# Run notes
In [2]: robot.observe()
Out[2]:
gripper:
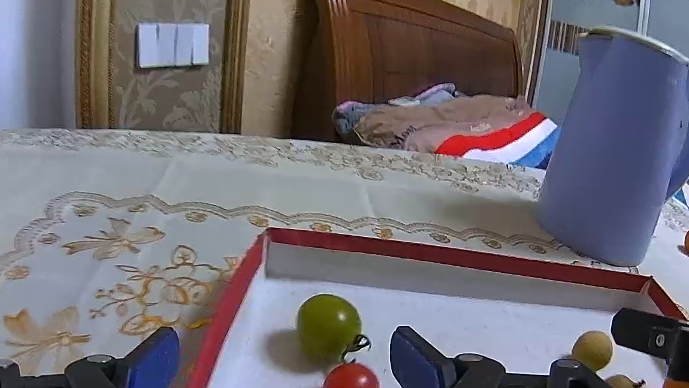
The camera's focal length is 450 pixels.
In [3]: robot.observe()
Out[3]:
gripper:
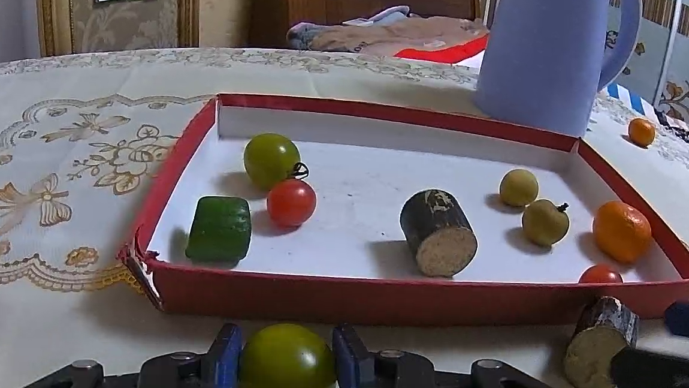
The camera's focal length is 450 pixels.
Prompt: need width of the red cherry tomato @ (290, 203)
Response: About 29mm

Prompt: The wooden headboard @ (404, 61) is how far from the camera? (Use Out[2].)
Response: About 1392mm

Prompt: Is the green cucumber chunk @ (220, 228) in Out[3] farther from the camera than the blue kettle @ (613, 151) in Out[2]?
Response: No

